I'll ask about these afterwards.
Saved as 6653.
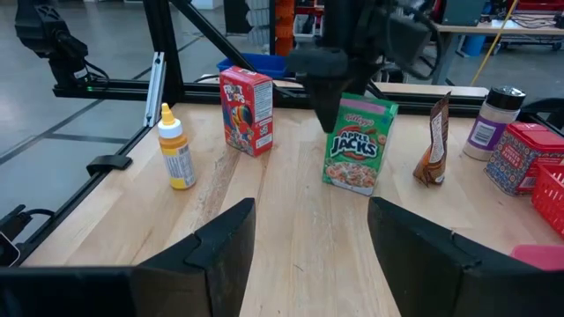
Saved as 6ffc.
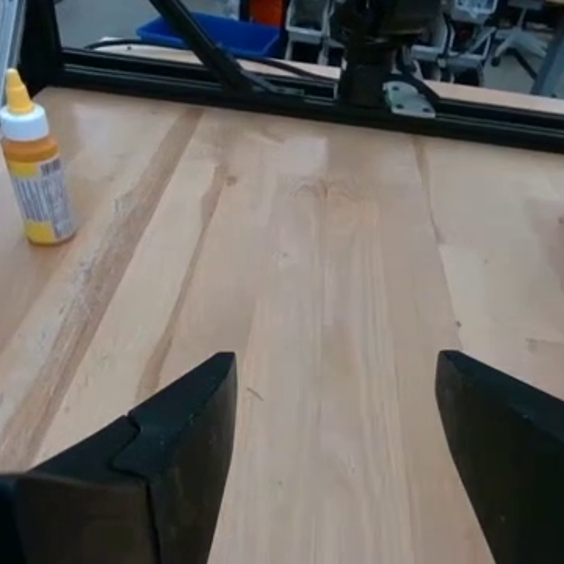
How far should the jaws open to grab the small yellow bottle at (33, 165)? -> approximately 1.3 inches
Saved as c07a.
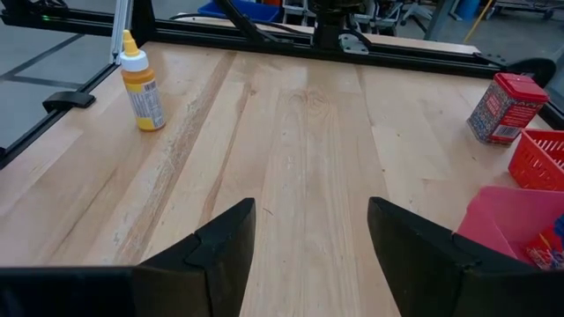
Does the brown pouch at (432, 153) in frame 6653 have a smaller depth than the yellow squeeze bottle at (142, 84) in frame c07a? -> no
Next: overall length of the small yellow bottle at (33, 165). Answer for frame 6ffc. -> approximately 4.6 inches
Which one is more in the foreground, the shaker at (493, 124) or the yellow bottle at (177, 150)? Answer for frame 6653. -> the yellow bottle
